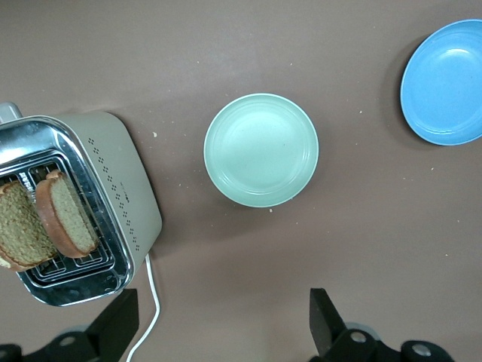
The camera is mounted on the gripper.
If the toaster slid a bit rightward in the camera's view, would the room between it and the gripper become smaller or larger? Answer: Smaller.
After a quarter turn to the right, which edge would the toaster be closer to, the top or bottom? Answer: Top.
